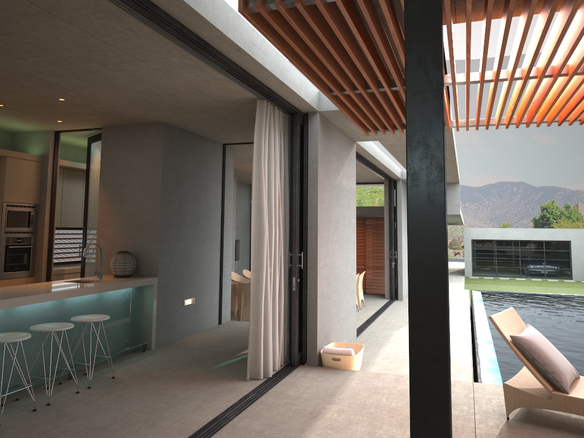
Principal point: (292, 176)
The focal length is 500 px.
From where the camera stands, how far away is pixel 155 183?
22.0ft

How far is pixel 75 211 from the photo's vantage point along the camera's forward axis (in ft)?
27.2

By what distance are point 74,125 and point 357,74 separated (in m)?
4.58

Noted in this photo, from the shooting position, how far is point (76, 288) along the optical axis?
17.1ft

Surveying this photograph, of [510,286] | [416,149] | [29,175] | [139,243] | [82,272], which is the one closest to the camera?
[416,149]

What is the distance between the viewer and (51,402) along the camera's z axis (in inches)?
174

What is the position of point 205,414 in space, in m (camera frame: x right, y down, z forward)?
(-0.72, 1.97, 4.17)

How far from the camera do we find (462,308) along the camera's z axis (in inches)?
479

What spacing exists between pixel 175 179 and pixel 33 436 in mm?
3797

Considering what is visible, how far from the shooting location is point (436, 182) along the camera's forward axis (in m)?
1.65

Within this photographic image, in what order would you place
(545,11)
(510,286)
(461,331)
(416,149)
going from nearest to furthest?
(416,149) < (545,11) < (461,331) < (510,286)

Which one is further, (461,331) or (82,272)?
(461,331)

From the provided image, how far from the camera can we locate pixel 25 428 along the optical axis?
385 centimetres

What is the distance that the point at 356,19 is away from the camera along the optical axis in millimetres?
3108

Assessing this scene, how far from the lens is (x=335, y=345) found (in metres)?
6.32

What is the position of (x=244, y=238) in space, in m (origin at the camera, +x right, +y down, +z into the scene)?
(-1.47, 1.89, 15.52)

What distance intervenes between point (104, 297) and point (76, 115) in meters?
2.33

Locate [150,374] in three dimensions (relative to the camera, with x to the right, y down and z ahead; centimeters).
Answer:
(-149, 208, 530)

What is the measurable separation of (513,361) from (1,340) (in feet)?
21.5

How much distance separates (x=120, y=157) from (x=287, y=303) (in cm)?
307

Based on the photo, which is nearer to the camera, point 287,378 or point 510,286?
point 287,378

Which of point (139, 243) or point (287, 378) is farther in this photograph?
point (139, 243)

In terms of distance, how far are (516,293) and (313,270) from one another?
1171 cm
